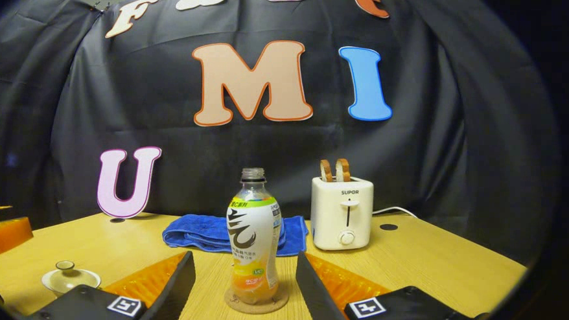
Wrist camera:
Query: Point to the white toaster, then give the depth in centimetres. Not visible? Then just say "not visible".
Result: (x=341, y=212), 41.2 cm
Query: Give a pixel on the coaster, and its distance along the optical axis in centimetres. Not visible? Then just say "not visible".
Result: (x=256, y=303), 22.8 cm
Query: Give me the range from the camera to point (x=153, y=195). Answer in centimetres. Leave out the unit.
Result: 62.4
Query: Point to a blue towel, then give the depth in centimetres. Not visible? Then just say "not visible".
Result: (x=199, y=230), 48.6 cm
